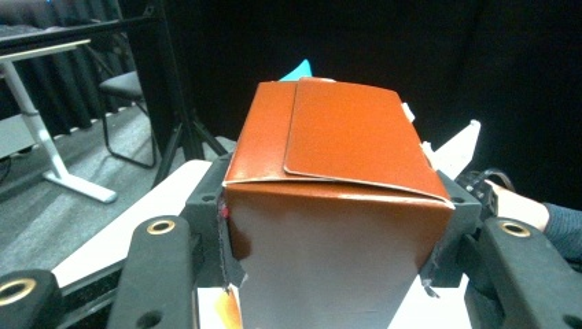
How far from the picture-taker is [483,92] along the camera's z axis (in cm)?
95.5

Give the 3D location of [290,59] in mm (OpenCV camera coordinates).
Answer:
(-3, -440, 1243)

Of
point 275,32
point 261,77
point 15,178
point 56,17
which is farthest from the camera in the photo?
point 56,17

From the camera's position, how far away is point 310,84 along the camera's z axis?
133mm

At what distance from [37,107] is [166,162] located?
1.070m

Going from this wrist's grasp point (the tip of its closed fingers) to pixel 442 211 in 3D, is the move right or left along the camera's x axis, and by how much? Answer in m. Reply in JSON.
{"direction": "right", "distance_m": 0.027}

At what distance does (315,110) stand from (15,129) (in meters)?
1.829

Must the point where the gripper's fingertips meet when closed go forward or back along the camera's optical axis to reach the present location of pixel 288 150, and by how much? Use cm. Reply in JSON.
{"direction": "back", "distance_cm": 3.2}

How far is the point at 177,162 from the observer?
1735 mm

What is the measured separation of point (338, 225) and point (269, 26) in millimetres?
1286

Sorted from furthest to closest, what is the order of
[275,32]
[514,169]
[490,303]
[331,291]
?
[275,32]
[514,169]
[331,291]
[490,303]

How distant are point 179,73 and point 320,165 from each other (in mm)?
1443

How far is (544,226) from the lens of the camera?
351mm

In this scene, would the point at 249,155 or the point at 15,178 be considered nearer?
the point at 249,155

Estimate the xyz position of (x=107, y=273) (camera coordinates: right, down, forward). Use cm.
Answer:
(-4.1, 2.4, 6.6)

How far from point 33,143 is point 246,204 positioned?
6.174 feet

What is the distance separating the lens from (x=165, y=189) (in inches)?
22.27

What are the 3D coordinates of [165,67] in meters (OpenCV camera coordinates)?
(-0.573, -0.444, 1.354)

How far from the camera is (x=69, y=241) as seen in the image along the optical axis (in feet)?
4.094

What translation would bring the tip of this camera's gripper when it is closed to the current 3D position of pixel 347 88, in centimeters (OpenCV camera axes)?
(1.6, -4.2, 1.9)

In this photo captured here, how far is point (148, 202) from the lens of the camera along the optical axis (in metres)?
0.537

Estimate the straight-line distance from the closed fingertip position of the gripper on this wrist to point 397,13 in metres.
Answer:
1.051

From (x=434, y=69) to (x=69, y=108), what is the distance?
7.352ft

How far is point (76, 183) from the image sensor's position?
1.523 metres

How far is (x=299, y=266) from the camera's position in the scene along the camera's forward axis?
8.4 centimetres

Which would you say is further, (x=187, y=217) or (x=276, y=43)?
(x=276, y=43)

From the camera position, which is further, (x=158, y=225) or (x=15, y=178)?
(x=15, y=178)
